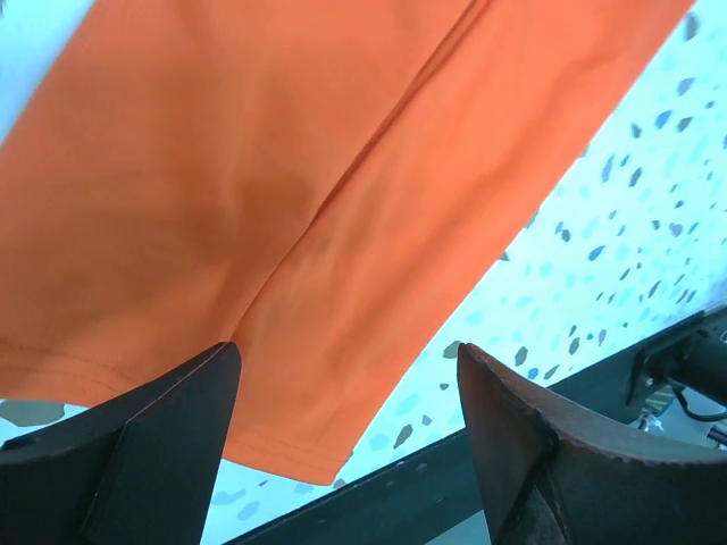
How far away does the spot at pixel (194,284) sit from the point where this was shot? Roughly is fine.
The spot at pixel (194,284) sits about 181 millimeters away.
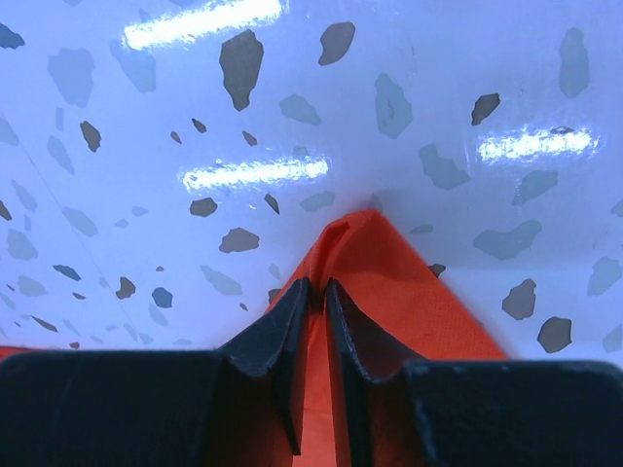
How far away does the spot at pixel (144,185) sit from the point where this was shot? Roughly is fine.
The spot at pixel (144,185) sits about 159 millimeters away.
